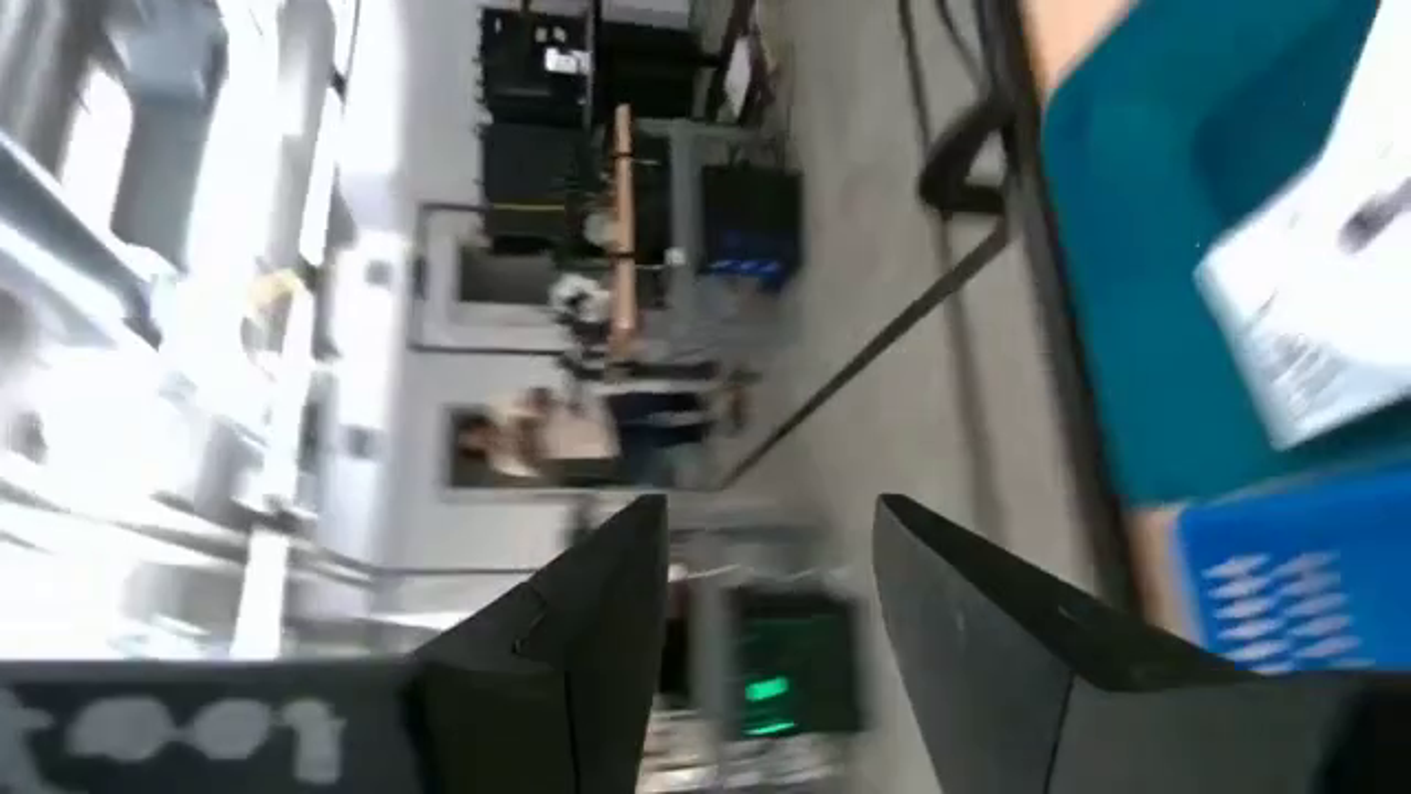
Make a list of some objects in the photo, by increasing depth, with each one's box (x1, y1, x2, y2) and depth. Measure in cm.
1. white plastic packet: [1195, 2, 1411, 448], 23.1 cm
2. blue plastic basket: [1177, 468, 1411, 673], 24.8 cm
3. teal plastic bin: [1043, 0, 1411, 505], 30.8 cm
4. black monitor: [728, 584, 864, 739], 275.2 cm
5. black computer tower: [697, 165, 803, 289], 342.3 cm
6. wooden plank: [611, 104, 637, 357], 351.2 cm
7. black computer tower: [481, 9, 586, 130], 386.5 cm
8. black computer tower: [481, 121, 584, 243], 404.8 cm

